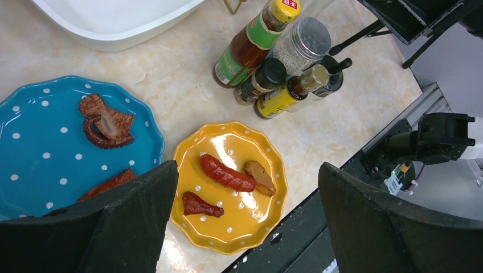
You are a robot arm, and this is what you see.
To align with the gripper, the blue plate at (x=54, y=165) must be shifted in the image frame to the right.
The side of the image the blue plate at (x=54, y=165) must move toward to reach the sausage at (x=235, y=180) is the right.
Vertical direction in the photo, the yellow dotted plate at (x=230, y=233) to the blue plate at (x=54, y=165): up.
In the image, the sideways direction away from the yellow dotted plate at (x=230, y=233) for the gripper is right.
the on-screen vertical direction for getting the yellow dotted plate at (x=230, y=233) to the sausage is up
